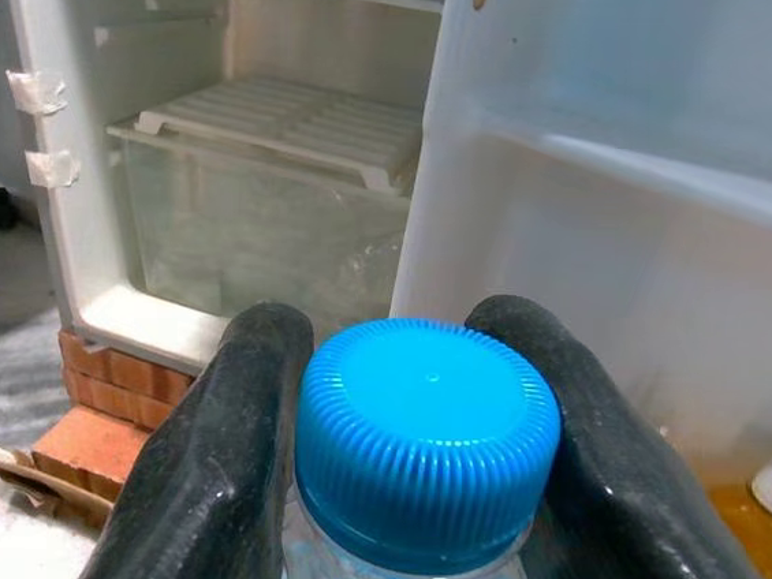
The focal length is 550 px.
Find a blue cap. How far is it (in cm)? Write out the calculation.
Location: (426, 439)
Edges: (297, 426), (549, 468)
Size in the image = sqrt((549 - 297)^2 + (468 - 426)^2) = 255 px
Real size ≈ 3.0 cm
Distance from the camera = focal length * real size / size in the image = 550 * 3.0 / 255 = 6.5 cm
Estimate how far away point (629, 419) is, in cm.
6.5
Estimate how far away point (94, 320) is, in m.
0.717
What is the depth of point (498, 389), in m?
0.066
